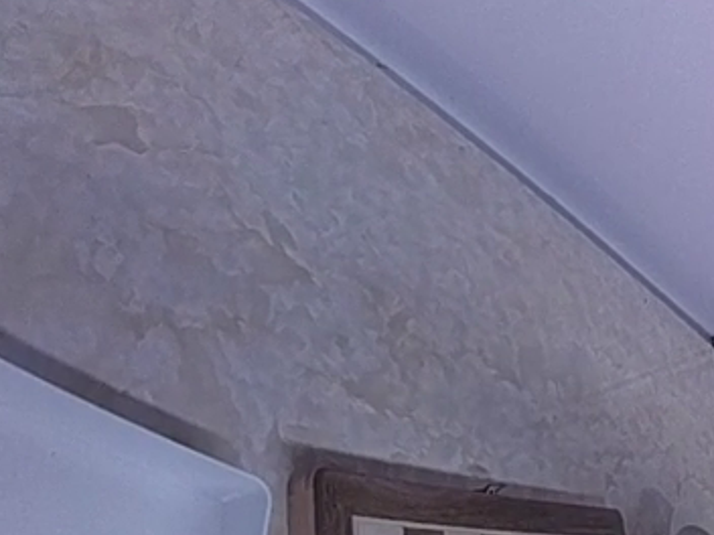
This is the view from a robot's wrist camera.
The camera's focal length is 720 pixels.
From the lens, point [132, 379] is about 31.4 centimeters away.
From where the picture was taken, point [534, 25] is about 54.1 centimeters away.
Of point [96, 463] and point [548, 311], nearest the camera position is point [96, 463].
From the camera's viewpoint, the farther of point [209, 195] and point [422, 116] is point [422, 116].
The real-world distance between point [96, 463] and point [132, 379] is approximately 4.5 centimeters.
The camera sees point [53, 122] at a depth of 33.8 centimeters.
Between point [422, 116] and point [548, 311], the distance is 19.3 centimeters.
